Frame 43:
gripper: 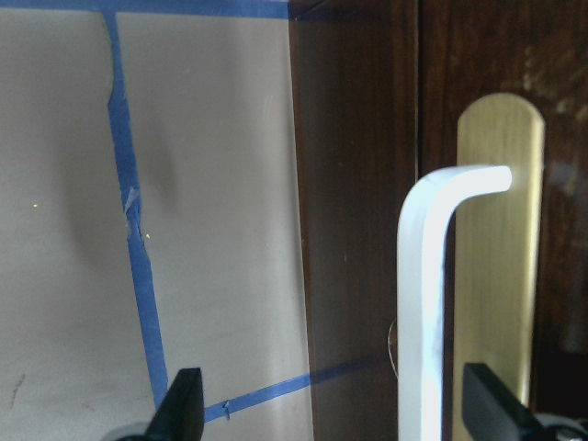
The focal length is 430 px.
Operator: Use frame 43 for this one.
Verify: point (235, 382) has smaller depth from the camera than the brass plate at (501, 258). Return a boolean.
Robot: false
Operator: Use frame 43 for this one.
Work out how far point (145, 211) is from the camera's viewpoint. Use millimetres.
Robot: 235
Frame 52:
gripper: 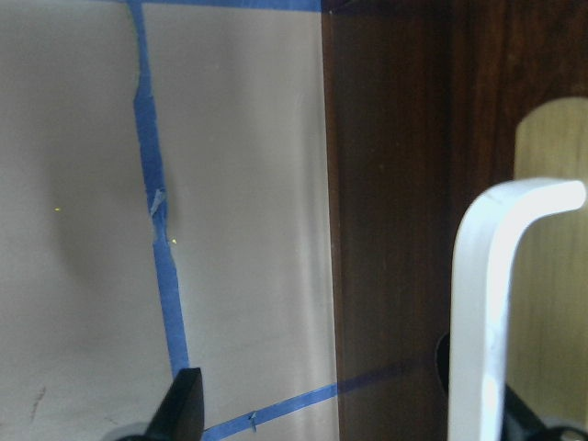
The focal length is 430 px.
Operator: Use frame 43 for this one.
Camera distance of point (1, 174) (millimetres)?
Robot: 204
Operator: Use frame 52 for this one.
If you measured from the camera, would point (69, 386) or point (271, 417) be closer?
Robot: point (69, 386)
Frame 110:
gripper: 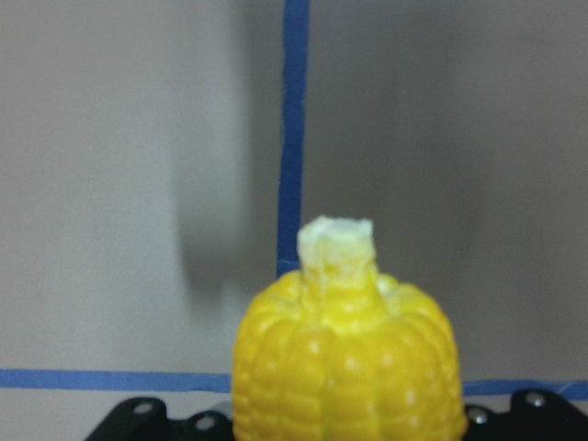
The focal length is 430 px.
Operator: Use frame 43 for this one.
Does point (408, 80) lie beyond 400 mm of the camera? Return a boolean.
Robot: false
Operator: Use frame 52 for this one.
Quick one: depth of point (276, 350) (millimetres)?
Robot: 263
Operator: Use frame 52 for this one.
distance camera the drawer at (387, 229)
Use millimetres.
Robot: 209
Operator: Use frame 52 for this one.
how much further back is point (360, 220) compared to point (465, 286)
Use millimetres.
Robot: 101
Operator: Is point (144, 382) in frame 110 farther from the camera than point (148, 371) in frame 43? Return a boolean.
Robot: false
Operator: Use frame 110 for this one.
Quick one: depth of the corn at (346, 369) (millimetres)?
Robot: 94
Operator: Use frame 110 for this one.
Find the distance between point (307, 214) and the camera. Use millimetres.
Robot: 185
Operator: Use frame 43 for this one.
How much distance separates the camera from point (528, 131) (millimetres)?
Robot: 117
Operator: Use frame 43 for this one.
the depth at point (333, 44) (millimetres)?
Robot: 210
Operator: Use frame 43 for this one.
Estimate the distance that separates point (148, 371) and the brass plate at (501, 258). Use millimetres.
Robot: 207
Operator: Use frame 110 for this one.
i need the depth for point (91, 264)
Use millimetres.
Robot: 187
